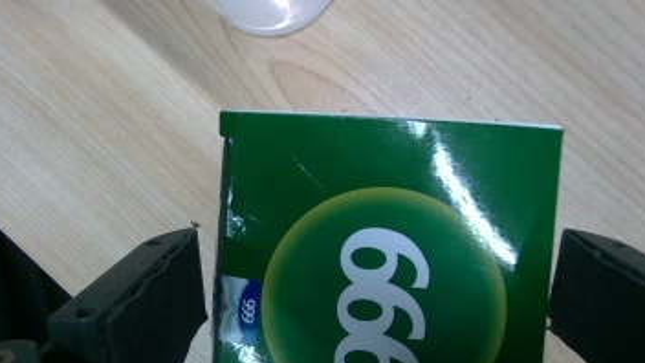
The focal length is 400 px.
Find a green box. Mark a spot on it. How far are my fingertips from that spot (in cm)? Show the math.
Where the fingertips would meet: at (371, 243), depth ≈ 11.2 cm
Green box: at (387, 213), depth ≈ 8.5 cm
Ahead = object depth - fingertip depth = 8.5 - 11.2 = -2.7 cm
Right of the fingertips ≈ 0.1 cm
Down from the fingertips ≈ -0.8 cm
Straight-line distance = √(ahead² + right² + down²) = √((-2.7)² + 0.1² + (-0.8)²) = 2.8 cm
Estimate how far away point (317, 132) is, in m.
0.09
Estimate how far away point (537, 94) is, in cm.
15.8
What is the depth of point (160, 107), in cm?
16.7
